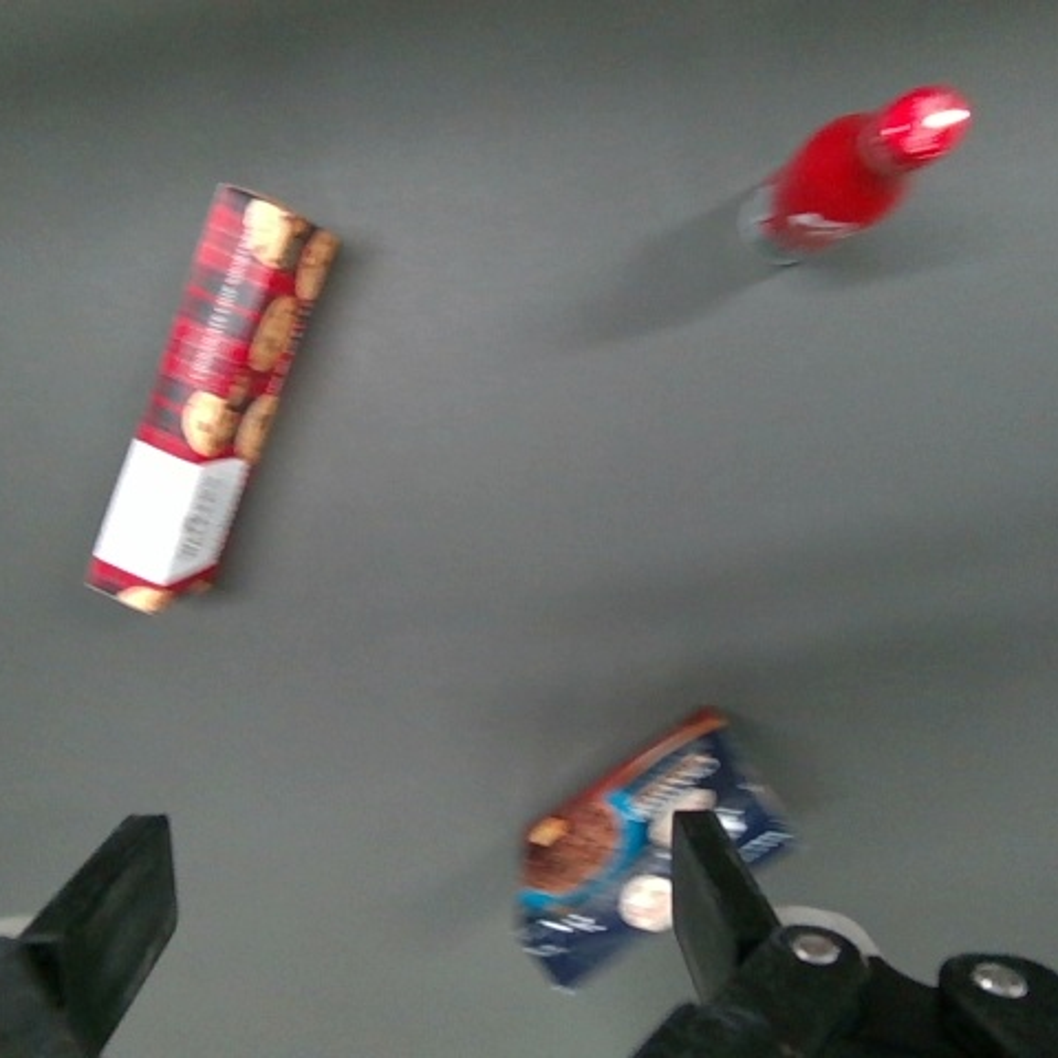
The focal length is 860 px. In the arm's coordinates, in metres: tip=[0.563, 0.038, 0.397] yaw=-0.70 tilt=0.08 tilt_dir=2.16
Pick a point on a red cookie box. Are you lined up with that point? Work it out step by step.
Red cookie box: pixel (208, 400)
Going straight down, the gripper lands at: (498, 545)
Error right in the image ≈ -0.138 m
Error up in the image ≈ 0.084 m
Image right, in the arm's axes = (cos(yaw), sin(yaw)) = (cos(-0.70), sin(-0.70)) = (0.765, -0.644)
Image up, in the arm's axes = (-sin(yaw), cos(yaw)) = (0.644, 0.765)
Move = error right * image right + error up * image up = -0.138 * (0.765, -0.644) + 0.084 * (0.644, 0.765) = (-0.051, 0.153) m
Goal = tip + move = (0.563, 0.038) + (-0.051, 0.153) = (0.512, 0.191) m
Length of the move = sqrt((-0.051)^2 + 0.153^2) = 0.161 m
Lined up (within 0.02 m)? 0.161 >= 0.02, so no
